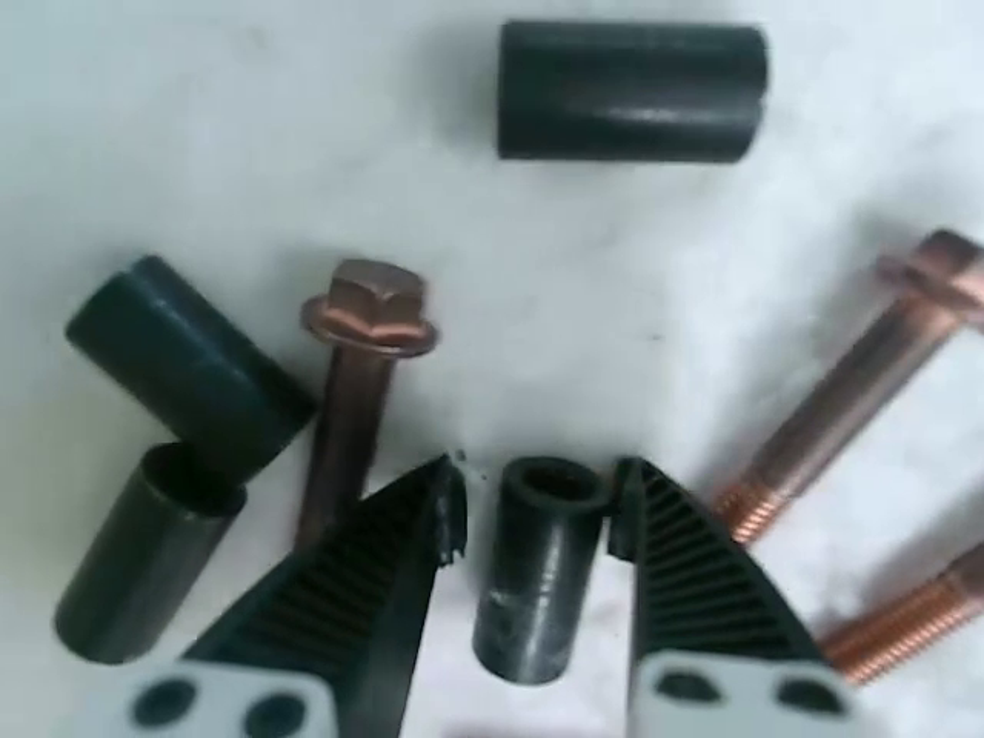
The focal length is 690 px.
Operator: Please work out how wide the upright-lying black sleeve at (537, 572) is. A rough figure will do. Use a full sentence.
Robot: The upright-lying black sleeve at (537, 572) measures 2 centimetres across.
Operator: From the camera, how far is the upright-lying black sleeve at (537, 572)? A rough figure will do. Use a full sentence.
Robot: The z-distance from the camera to the upright-lying black sleeve at (537, 572) is 12 centimetres.
